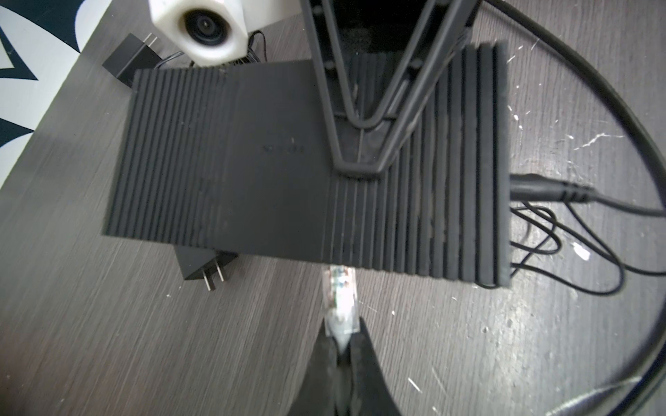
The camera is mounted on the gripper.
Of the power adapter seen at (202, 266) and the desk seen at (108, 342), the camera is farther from the desk.
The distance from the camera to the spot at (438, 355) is 6.2 inches.
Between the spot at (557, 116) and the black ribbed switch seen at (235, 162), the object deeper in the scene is the spot at (557, 116).
